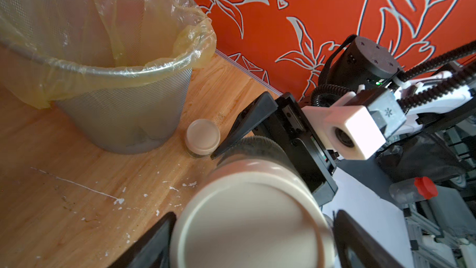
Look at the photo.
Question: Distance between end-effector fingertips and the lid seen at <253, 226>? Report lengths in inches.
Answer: 0.5 in

